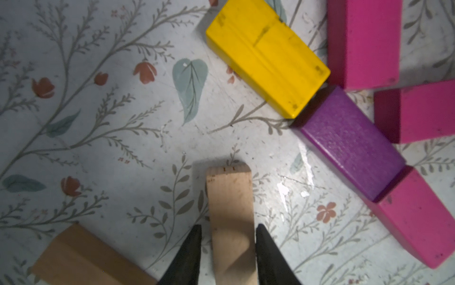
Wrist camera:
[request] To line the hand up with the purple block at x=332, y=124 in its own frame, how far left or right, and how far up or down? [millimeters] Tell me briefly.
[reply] You'd move 54 mm right and 59 mm up.
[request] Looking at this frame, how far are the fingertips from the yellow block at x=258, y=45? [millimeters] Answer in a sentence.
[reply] The separation between the fingertips and the yellow block at x=258, y=45 measures 96 mm.
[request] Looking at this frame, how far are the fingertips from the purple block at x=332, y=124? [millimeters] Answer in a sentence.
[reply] The separation between the fingertips and the purple block at x=332, y=124 measures 81 mm.
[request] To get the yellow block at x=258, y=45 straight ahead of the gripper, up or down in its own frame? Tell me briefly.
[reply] It's up in the gripper's frame.
